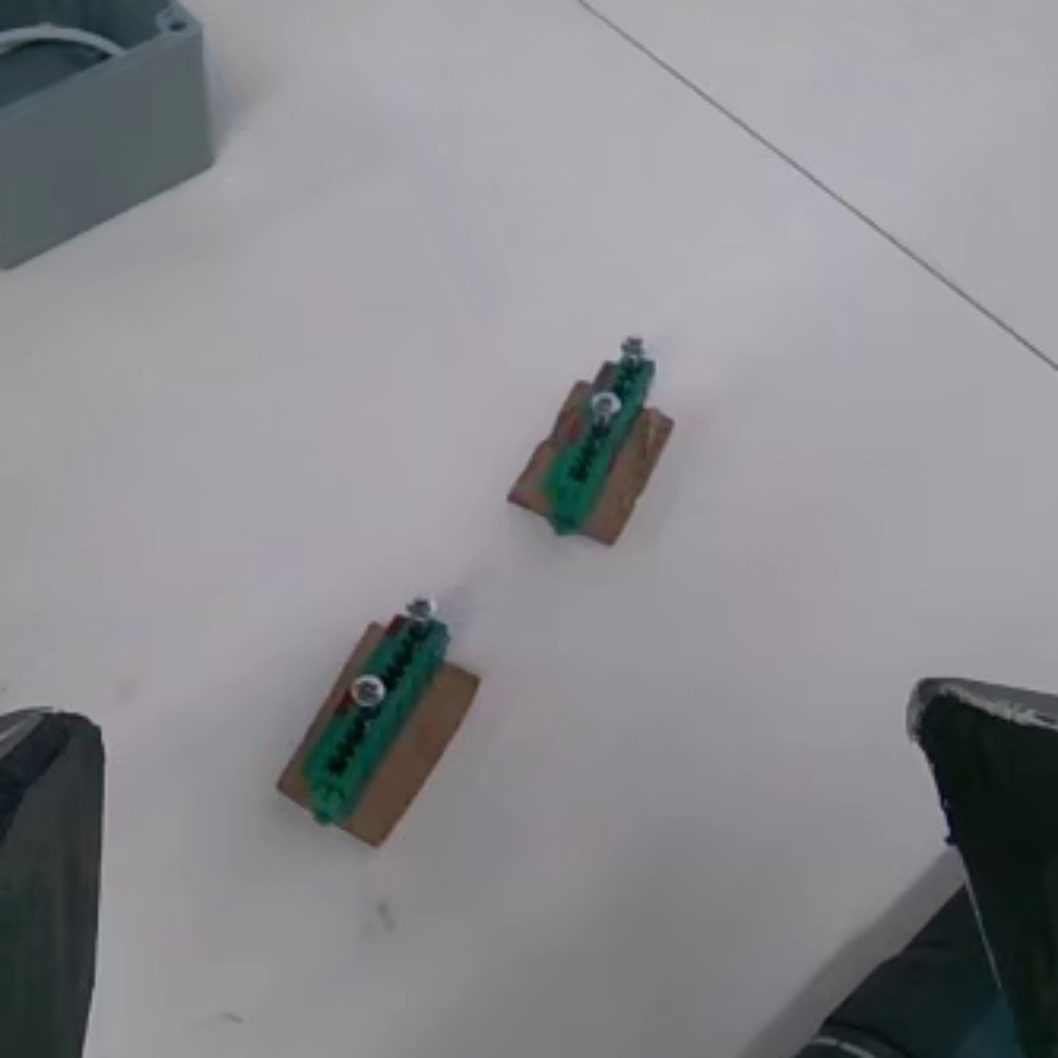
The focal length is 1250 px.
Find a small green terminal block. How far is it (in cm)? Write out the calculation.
Position in the image: (394, 673)
Edge pixels: (314, 808), (433, 610)
Apparent size = √((433 − 314)² + (808 − 610)²) = 231 px
Real size ≈ 4.6 cm
Depth = focal length × real size / apparent size = 1250 × 4.6 / 231 = 24.9 cm
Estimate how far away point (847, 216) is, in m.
0.328
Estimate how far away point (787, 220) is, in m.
0.327
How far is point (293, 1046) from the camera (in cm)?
23.0
